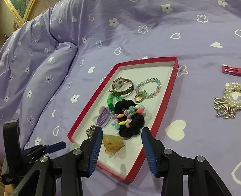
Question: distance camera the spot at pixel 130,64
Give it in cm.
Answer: Looks like 36.2 cm.

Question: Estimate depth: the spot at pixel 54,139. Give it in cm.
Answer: About 32.6 cm.

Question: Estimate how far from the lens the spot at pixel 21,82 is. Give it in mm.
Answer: It's roughly 542 mm from the lens.

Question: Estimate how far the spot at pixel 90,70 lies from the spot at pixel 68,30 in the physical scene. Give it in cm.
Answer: roughly 38.0 cm

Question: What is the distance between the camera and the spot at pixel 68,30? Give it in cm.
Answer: Depth: 59.1 cm.

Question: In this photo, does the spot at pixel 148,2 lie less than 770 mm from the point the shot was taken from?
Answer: yes

